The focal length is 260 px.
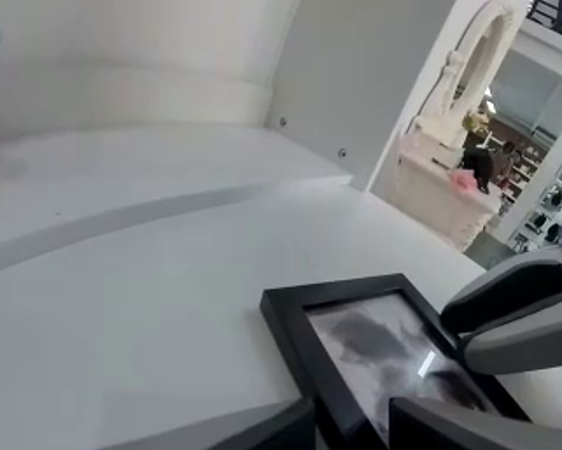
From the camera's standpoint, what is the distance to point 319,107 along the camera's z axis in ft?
1.319

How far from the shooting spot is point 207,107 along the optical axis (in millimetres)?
403

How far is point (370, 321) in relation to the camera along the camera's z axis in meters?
0.142

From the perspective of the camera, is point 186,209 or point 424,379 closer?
point 424,379

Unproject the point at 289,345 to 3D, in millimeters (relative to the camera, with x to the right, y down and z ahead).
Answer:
(2, 57, 117)

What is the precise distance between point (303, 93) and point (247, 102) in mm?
93

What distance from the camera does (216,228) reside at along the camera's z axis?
0.688 feet

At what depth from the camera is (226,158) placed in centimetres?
30.3

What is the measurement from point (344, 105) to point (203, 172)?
231 mm

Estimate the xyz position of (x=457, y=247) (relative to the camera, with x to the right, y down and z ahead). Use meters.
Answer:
(0.645, 0.067, 0.828)

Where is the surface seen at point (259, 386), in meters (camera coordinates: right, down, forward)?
(-0.013, 0.074, 0.111)

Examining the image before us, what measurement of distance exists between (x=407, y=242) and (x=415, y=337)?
0.508ft

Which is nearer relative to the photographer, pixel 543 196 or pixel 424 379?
pixel 424 379

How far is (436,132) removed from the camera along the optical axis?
96.3 centimetres

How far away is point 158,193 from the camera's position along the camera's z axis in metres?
0.208

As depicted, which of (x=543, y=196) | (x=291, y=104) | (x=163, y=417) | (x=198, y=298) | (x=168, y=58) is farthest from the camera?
(x=543, y=196)

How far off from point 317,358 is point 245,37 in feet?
1.477

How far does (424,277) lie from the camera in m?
0.220

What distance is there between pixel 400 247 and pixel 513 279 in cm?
12.6

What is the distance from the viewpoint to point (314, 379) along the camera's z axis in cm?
11.1

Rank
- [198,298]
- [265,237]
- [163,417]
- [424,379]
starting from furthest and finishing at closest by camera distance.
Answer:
[265,237] > [198,298] > [424,379] > [163,417]

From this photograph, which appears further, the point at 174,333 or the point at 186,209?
the point at 186,209

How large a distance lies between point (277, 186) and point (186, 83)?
221mm
